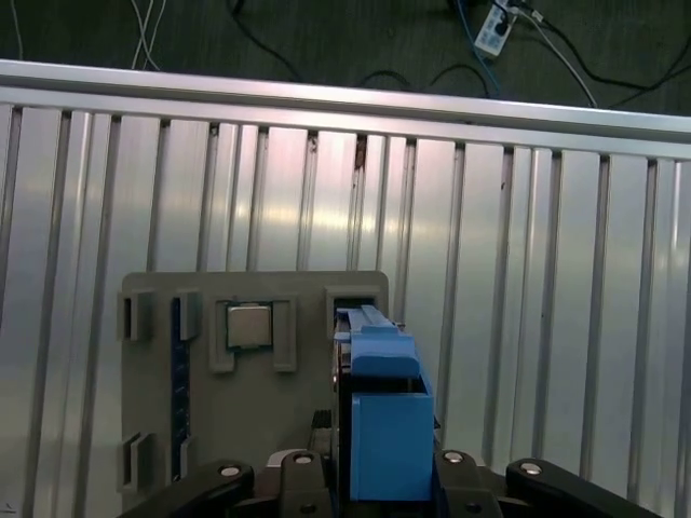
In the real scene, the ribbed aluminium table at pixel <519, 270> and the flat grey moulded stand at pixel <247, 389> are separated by 0.24m, point to point.
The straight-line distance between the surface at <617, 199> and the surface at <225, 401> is 0.35m.
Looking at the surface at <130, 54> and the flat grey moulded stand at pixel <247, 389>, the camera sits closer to the flat grey moulded stand at pixel <247, 389>.
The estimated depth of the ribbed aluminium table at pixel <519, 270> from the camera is 0.34m.
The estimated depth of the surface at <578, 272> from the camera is 0.35m.
